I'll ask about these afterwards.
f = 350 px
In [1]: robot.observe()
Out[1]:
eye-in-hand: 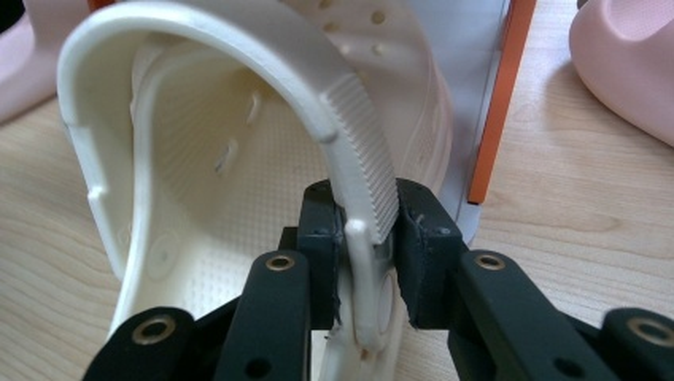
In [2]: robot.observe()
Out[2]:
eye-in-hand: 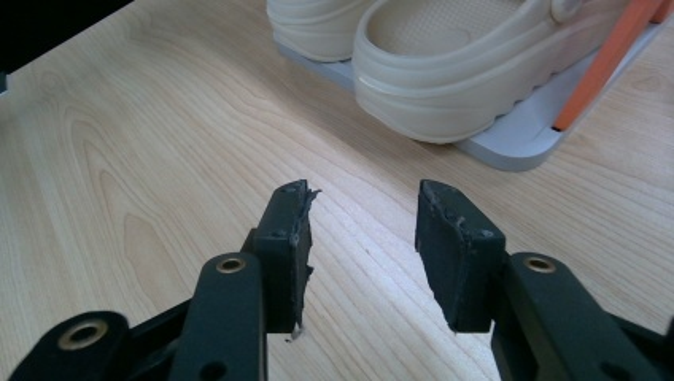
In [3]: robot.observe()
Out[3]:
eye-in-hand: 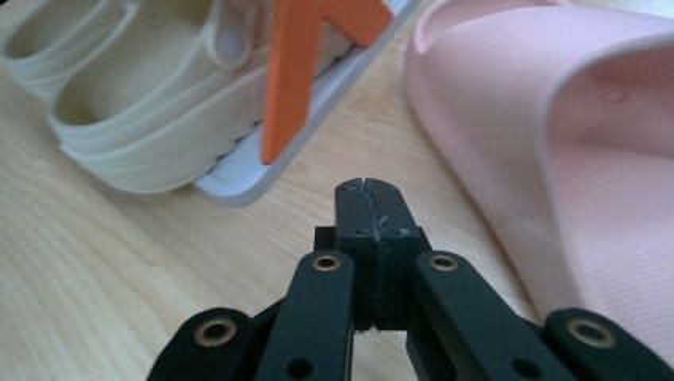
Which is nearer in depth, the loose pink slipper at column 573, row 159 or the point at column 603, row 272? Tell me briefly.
the point at column 603, row 272
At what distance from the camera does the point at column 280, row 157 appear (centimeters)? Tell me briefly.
Roughly 20.4 centimeters.
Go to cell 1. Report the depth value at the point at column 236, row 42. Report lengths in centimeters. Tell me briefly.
Roughly 6.8 centimeters from the viewpoint.
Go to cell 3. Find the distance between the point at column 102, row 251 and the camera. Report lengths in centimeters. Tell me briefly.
Maybe 20.7 centimeters.
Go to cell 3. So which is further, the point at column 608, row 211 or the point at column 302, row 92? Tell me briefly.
My answer is the point at column 302, row 92.
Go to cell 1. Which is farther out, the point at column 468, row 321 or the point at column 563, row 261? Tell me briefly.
The farther one is the point at column 563, row 261.
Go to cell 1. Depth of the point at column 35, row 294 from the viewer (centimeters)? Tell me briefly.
Roughly 20.2 centimeters.
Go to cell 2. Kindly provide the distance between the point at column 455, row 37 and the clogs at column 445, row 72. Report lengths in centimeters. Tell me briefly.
Close to 5.7 centimeters.
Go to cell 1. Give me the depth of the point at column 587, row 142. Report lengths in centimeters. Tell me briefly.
The camera is 18.0 centimeters from the point at column 587, row 142.
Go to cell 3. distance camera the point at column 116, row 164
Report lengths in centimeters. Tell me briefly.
Somewhere near 17.6 centimeters.
